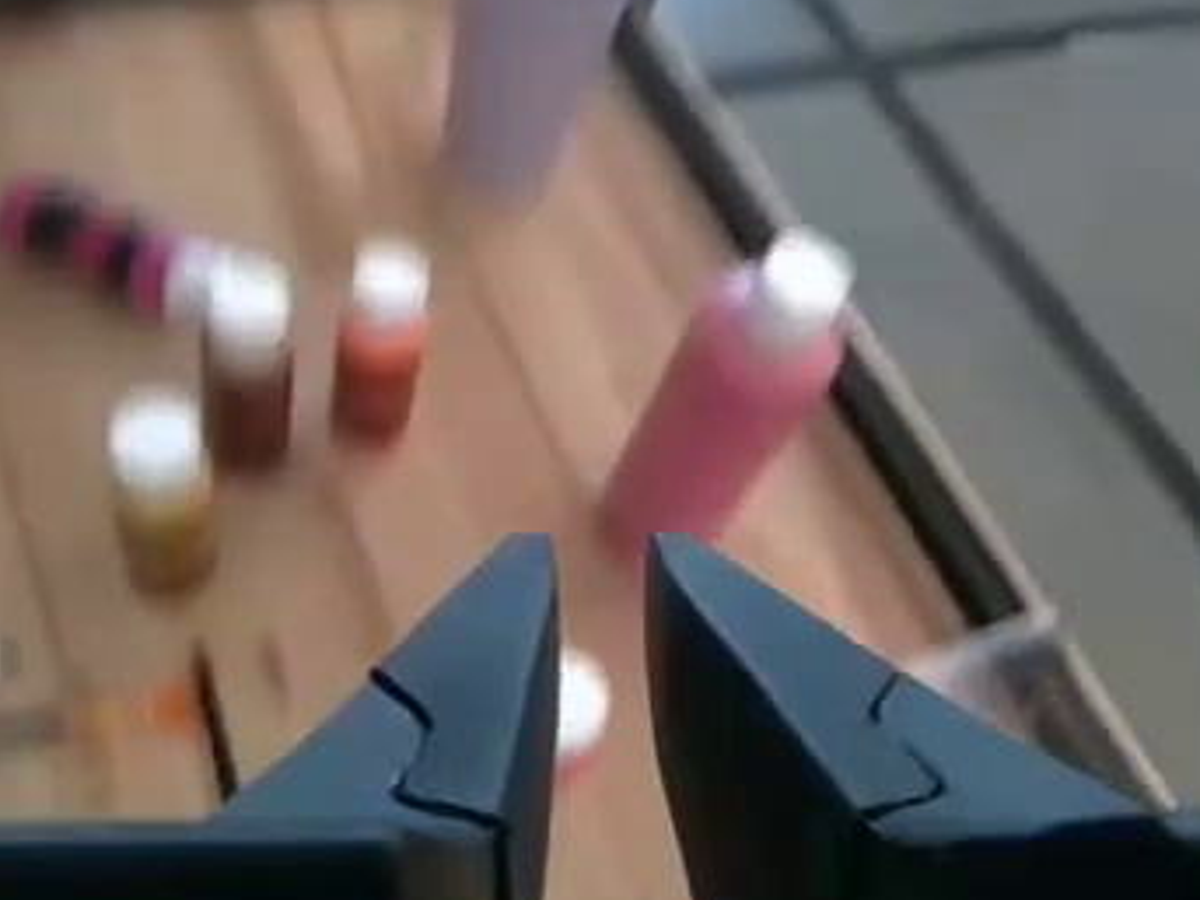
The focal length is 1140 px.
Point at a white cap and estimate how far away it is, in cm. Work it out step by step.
Position in the image: (806, 271)
Opposite edges: (763, 341), (829, 242)
Apparent size = √((829 - 763)² + (341 - 242)²) = 119 px
Real size ≈ 3.6 cm
Depth = focal length · real size / apparent size = 1140 · 3.6 / 119 = 34.5 cm
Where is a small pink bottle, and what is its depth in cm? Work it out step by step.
Position in the image: (750, 369)
Opposite edges: (667, 364), (792, 433)
Apparent size = √((792 - 667)² + (433 - 364)²) = 143 px
Real size ≈ 4.8 cm
Depth = focal length · real size / apparent size = 1140 · 4.8 / 143 = 38.3 cm
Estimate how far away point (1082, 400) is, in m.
1.735
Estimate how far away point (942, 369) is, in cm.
171.8
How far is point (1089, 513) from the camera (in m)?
1.619
